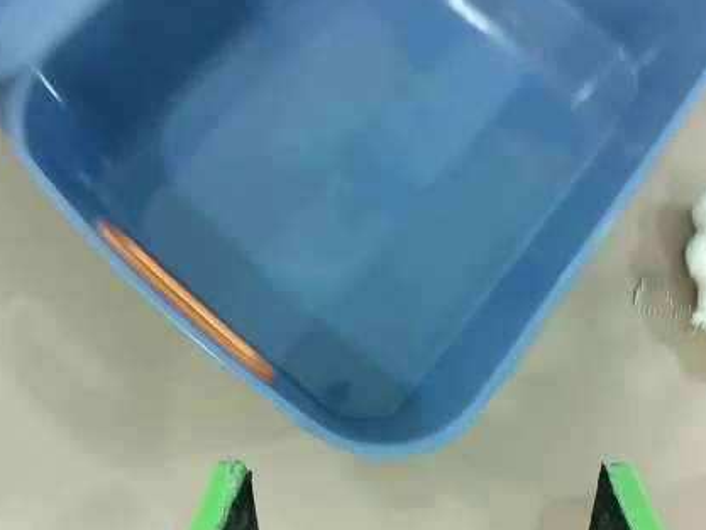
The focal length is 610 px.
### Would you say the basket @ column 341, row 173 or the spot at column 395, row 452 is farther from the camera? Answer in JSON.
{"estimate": "basket @ column 341, row 173"}

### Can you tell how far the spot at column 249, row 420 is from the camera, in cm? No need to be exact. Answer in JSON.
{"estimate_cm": 27}

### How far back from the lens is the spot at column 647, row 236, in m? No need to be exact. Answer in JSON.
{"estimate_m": 0.30}

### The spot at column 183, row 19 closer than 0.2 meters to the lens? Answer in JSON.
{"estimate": false}

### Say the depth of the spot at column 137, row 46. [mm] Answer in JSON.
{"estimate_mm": 251}

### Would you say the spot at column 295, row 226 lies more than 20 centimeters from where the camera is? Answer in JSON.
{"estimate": true}

